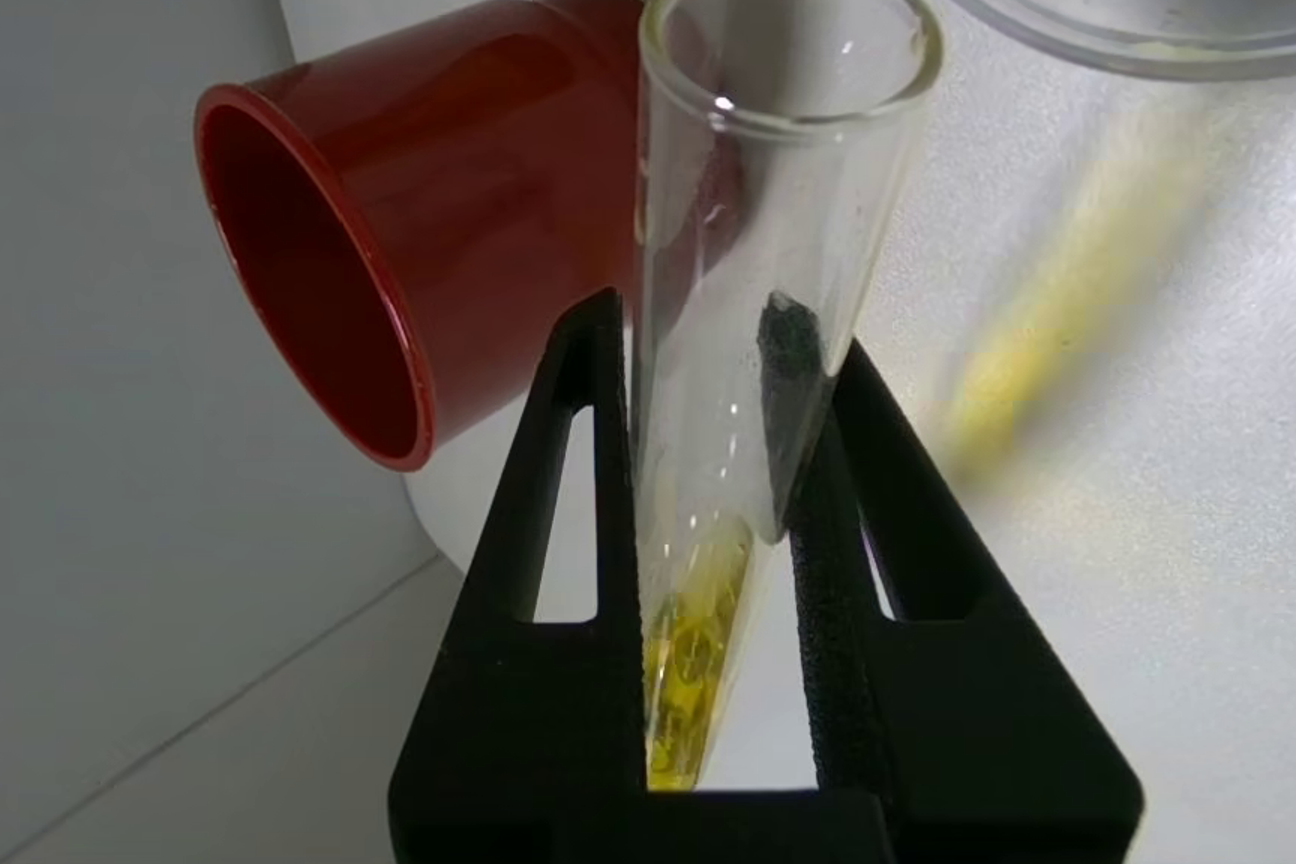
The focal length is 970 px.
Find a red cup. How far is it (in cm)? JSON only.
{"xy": [419, 164], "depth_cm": 16.7}
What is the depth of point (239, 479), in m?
0.452
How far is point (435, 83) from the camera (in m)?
0.177
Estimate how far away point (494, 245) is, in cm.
17.3
